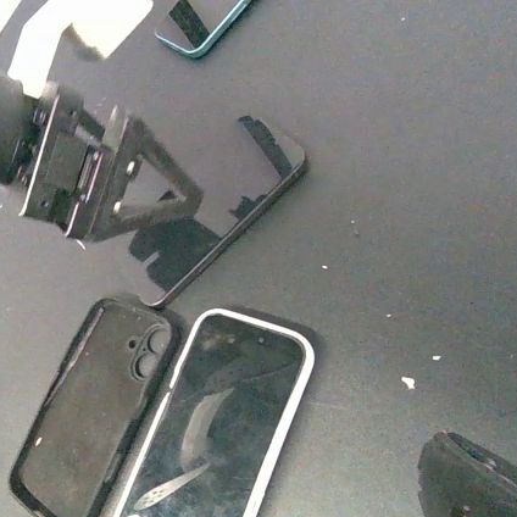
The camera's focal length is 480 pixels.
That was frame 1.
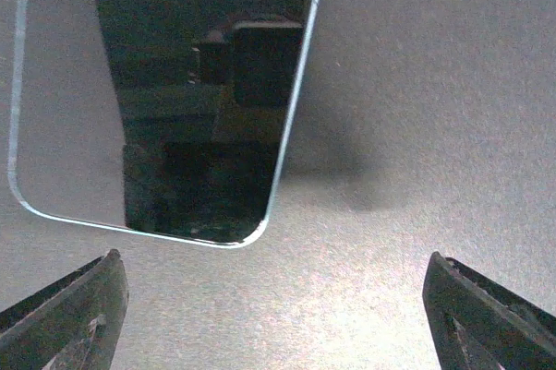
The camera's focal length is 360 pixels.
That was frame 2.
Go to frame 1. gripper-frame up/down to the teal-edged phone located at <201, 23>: Up 103mm.
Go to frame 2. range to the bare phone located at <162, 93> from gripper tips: 57mm.
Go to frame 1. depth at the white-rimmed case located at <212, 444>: 273mm.
